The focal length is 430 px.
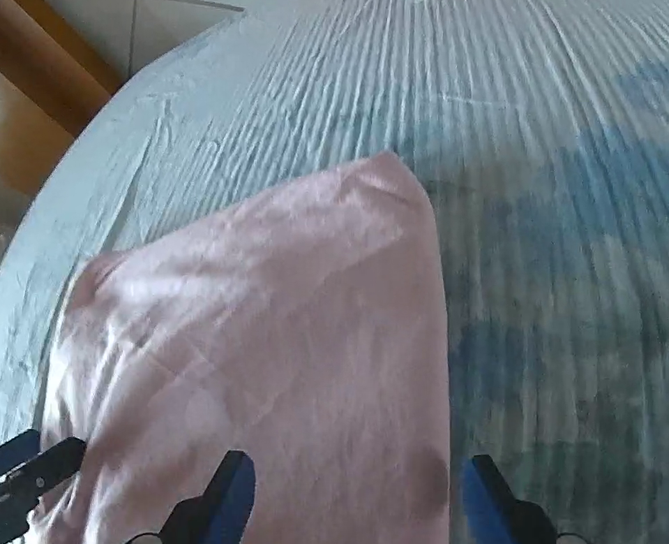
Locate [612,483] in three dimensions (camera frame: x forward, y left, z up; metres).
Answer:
(0.104, -0.089, -0.064)

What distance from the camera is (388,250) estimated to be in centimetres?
16.1

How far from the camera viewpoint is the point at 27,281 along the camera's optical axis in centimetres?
39.4

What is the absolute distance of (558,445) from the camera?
120 mm

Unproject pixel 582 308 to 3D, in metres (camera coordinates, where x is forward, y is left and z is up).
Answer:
(0.140, -0.091, -0.010)

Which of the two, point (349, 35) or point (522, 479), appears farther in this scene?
point (349, 35)

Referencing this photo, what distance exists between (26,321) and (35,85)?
2.113 ft

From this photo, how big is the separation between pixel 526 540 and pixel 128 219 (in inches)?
13.53

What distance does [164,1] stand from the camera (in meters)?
0.652

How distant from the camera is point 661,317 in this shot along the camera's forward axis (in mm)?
123

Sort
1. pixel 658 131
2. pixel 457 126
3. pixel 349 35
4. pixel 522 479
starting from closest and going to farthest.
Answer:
1. pixel 522 479
2. pixel 658 131
3. pixel 457 126
4. pixel 349 35

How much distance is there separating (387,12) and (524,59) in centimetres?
16.7

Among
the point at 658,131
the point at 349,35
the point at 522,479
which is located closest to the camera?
the point at 522,479

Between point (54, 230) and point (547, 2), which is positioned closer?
point (547, 2)

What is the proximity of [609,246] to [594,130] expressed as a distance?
0.235ft

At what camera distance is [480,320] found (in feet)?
0.510

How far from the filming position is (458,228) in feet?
0.592

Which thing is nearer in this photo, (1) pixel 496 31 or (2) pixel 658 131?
(2) pixel 658 131

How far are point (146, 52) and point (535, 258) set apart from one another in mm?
873

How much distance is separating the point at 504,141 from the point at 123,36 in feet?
2.731

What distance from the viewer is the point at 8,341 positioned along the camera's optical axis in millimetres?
353

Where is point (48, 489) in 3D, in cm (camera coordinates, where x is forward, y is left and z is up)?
(16.3, 15.0, -10.3)

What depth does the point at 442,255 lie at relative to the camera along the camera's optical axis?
0.177 meters
